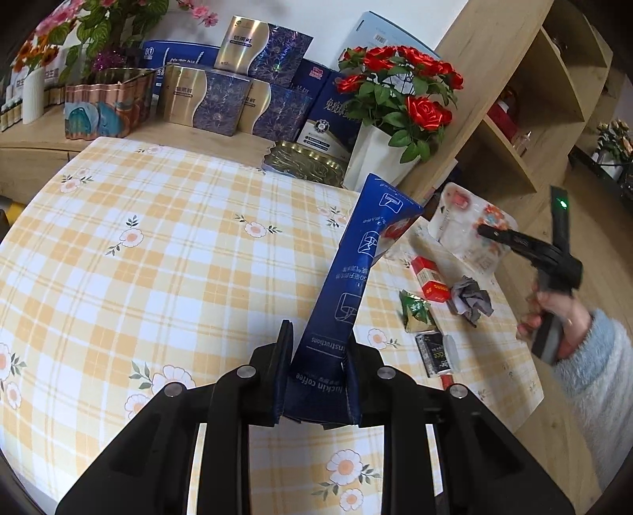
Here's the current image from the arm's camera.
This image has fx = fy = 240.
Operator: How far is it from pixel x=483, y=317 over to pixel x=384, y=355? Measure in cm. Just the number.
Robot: 37.2
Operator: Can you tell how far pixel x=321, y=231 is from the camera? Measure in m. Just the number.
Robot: 0.391
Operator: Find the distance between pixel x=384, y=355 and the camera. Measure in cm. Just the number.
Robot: 28.0
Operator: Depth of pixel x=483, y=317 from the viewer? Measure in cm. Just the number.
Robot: 47.2
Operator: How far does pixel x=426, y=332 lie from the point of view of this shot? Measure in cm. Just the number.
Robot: 32.4
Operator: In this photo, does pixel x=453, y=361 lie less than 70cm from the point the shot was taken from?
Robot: yes
